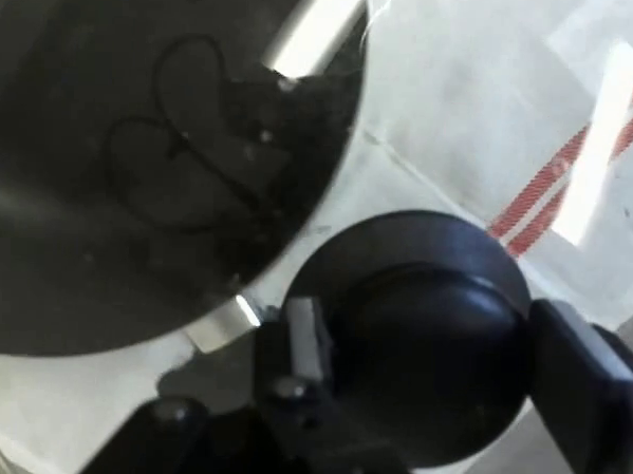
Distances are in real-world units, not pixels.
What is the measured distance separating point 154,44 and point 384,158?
0.204m

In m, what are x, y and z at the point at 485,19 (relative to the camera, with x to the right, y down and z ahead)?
(0.078, -0.101, 0.368)

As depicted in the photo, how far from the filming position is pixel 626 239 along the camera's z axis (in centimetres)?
40.5

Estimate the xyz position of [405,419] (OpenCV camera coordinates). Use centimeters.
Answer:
(1.9, 3.9, 16.3)

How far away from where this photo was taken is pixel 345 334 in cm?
16.2

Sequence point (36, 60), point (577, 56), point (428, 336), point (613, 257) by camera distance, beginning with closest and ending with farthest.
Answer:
point (428, 336)
point (36, 60)
point (577, 56)
point (613, 257)

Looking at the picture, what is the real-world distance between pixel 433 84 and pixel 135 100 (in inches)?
8.07

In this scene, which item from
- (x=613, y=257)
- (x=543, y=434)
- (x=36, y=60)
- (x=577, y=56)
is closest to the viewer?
(x=36, y=60)

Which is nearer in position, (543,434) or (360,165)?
(360,165)

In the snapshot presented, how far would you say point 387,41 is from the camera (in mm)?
372

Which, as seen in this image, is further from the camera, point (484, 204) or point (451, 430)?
point (484, 204)

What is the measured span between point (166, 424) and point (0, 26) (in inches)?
4.96

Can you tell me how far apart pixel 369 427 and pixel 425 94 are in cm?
24.5

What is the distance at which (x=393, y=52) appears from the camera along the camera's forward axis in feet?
1.226

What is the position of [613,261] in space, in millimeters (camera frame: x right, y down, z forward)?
(153, 13, 409)

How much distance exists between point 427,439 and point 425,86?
245 millimetres

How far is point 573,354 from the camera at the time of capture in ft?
0.486

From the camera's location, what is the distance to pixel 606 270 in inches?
16.17

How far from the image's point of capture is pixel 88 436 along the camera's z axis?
1.417ft

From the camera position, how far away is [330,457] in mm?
100

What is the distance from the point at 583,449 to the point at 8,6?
0.163m

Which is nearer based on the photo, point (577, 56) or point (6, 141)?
point (6, 141)

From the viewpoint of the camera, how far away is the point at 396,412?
162 millimetres
